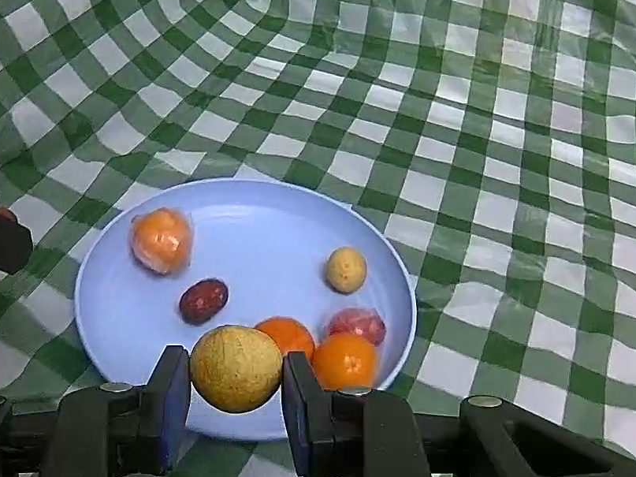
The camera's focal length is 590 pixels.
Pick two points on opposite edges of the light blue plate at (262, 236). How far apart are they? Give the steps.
Real size ~ 19.8 cm
Edge pixels: (76, 280), (411, 284)
Size in pixels = sqrt((411 - 76)**2 + (284 - 280)**2) = 335 px
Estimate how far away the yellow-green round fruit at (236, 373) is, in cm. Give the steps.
Real size ~ 2.1 cm
Edge pixels: (236, 326), (236, 412)
Size in pixels = 412 - 326 = 86 px
Depth = focal length * real size / size in pixels = 590 * 2.1 / 86 = 14.4 cm
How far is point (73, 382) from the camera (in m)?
0.30
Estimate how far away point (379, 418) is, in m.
0.09
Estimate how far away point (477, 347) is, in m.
0.34
